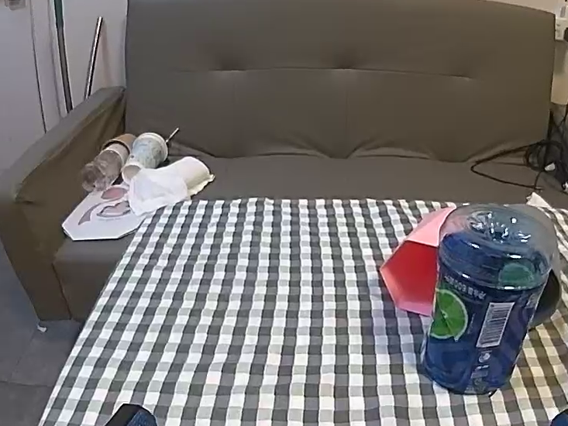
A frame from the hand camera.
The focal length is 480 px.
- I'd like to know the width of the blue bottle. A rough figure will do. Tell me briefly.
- Best guess: 6 centimeters.
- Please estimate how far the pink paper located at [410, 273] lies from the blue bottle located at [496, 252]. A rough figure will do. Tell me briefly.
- Close to 12 centimeters.
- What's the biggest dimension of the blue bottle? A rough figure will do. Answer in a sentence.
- It comes to about 12 centimeters.
